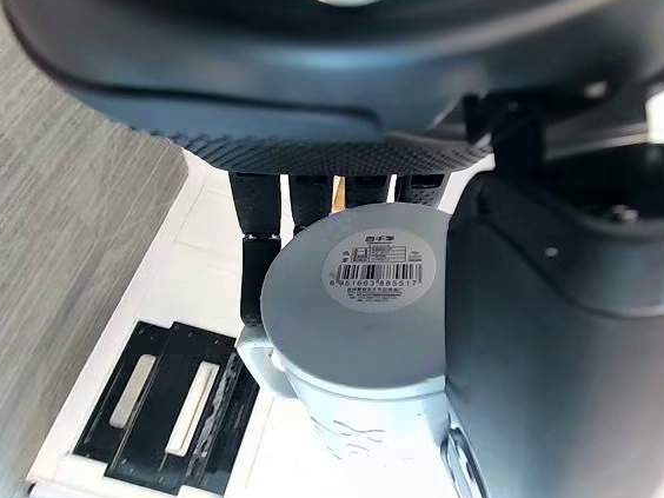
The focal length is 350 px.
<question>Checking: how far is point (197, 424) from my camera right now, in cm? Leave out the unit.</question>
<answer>135.1</answer>
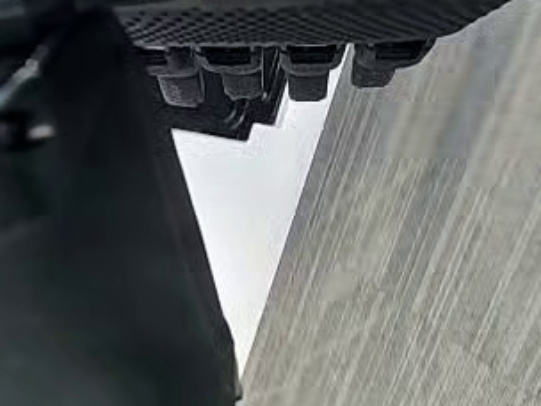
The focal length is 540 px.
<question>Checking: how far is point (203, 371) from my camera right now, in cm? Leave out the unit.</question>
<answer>6.1</answer>
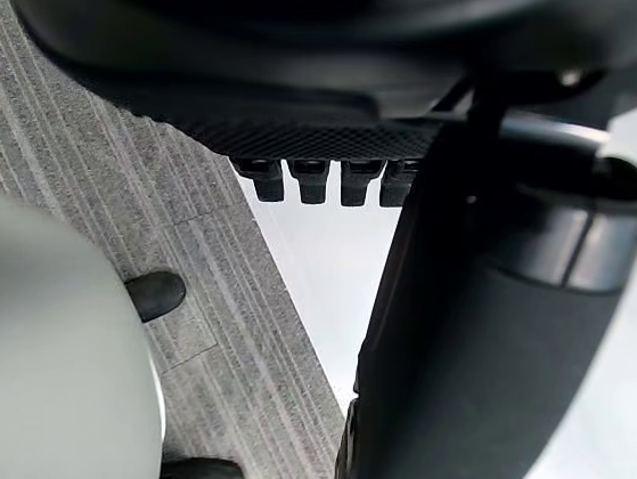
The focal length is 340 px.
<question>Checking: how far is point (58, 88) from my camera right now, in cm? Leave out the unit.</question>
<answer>55.5</answer>
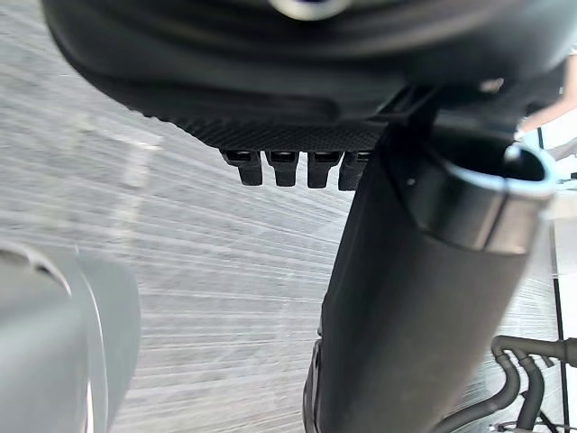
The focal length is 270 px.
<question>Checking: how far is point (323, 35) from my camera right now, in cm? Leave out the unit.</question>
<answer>3.8</answer>
